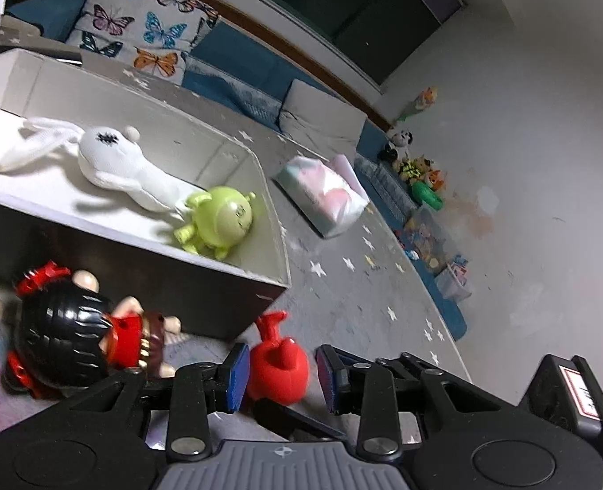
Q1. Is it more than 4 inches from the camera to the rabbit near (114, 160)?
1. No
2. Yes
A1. 2

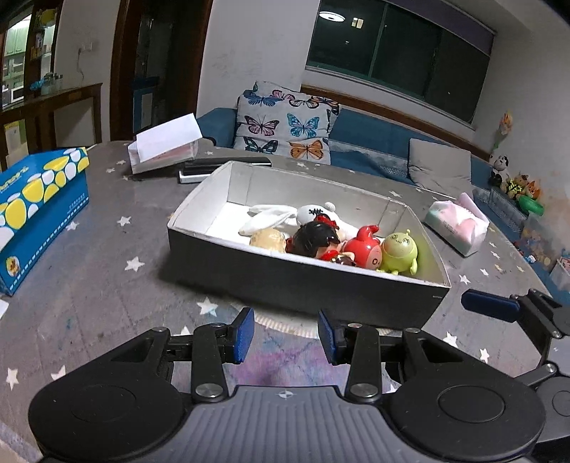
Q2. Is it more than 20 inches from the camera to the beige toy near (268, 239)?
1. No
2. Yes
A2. 1

